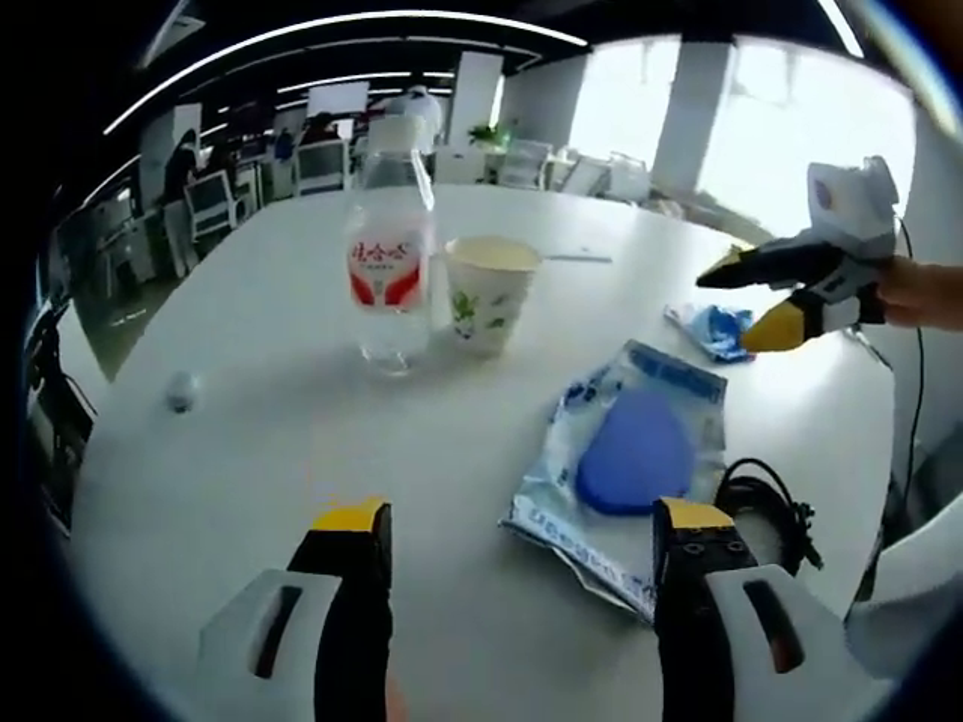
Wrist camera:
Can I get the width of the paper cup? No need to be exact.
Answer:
Close to 6cm.
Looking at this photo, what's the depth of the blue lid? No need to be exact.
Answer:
Maybe 19cm.
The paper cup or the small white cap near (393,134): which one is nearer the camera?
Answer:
The small white cap is nearer.
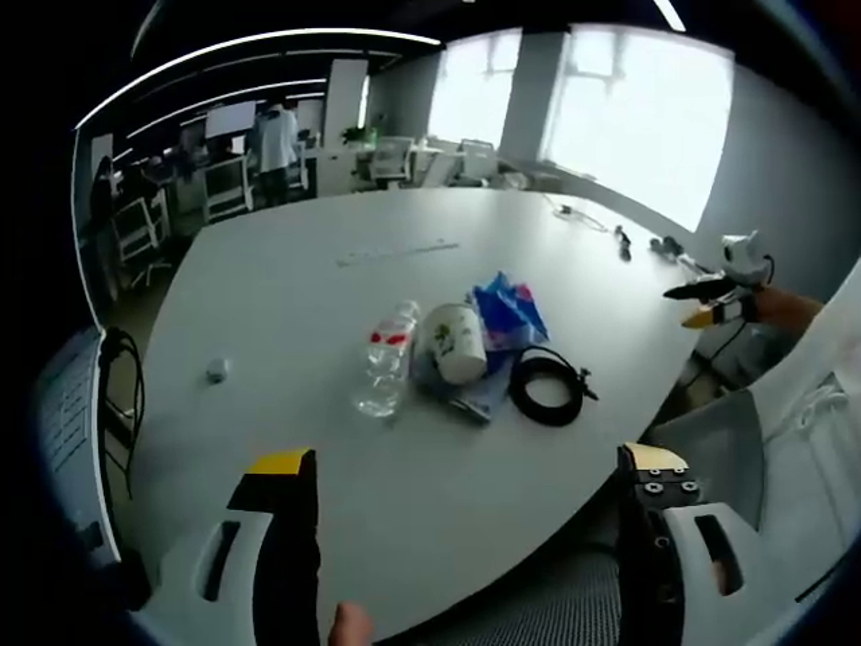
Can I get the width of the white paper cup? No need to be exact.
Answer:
Close to 6cm.
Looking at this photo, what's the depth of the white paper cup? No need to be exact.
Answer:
Maybe 33cm.
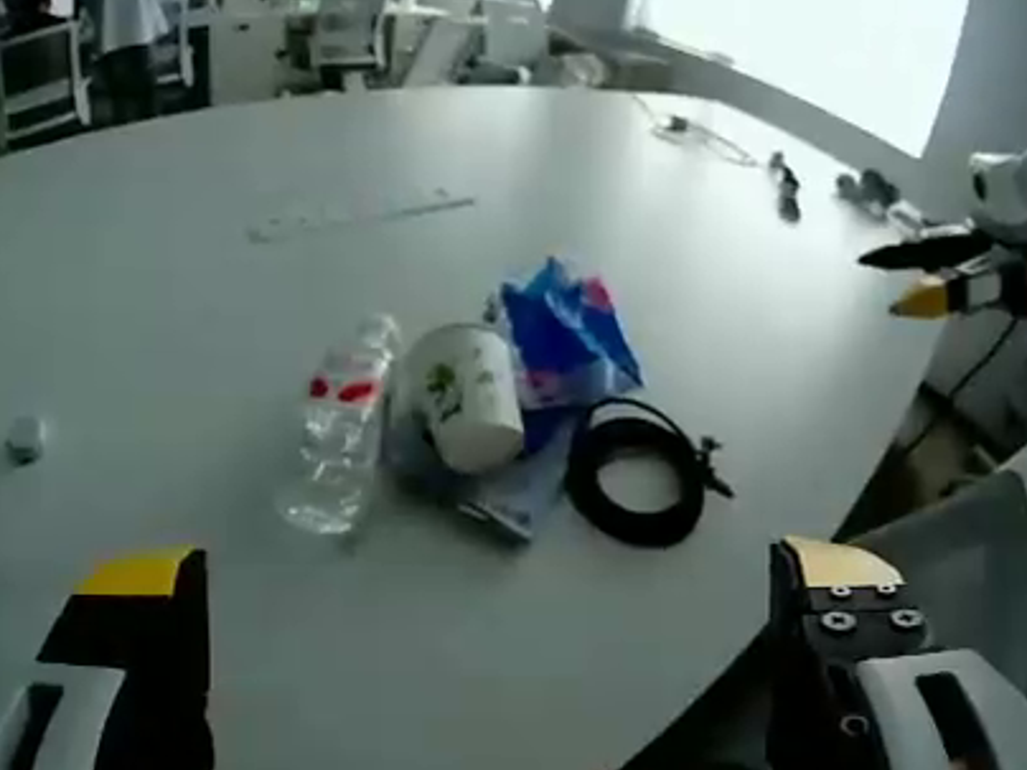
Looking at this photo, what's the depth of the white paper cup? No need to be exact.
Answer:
Maybe 33cm.
